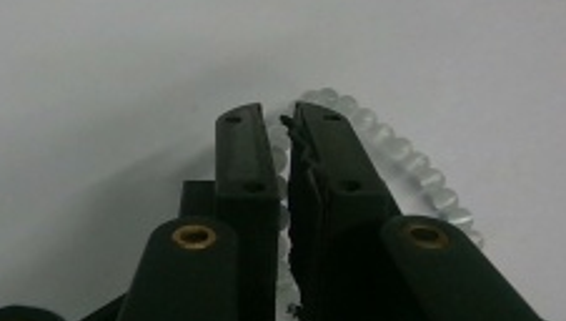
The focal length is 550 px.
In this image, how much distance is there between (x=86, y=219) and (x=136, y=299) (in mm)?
71

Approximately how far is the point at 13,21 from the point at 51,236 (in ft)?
0.205

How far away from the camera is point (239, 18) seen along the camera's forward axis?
0.156 meters

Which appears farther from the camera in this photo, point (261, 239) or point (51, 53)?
point (51, 53)

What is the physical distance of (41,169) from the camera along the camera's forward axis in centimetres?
12.7

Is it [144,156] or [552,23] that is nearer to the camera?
[144,156]

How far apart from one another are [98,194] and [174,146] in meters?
0.022

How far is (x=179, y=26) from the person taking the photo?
151mm

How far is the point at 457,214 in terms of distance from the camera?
0.480 feet

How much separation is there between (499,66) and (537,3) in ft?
0.102

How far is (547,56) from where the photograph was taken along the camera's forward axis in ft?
0.569

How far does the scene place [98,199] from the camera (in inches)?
5.02

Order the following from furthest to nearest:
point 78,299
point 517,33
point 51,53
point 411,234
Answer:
point 517,33
point 51,53
point 78,299
point 411,234

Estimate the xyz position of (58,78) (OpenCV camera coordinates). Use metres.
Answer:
(-0.059, -0.021, 0.137)

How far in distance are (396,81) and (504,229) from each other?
48 mm

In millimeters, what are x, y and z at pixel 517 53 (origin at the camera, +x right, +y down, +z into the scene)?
(70, -33, 172)

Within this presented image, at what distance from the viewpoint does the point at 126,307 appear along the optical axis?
60mm

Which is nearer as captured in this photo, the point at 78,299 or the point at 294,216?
the point at 294,216

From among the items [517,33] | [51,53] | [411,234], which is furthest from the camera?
[517,33]

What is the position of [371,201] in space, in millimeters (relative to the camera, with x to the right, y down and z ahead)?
(13, 6, 82)

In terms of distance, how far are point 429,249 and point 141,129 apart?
0.281 feet

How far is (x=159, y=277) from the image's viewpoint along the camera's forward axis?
2.58 inches

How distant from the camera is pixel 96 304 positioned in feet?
0.390
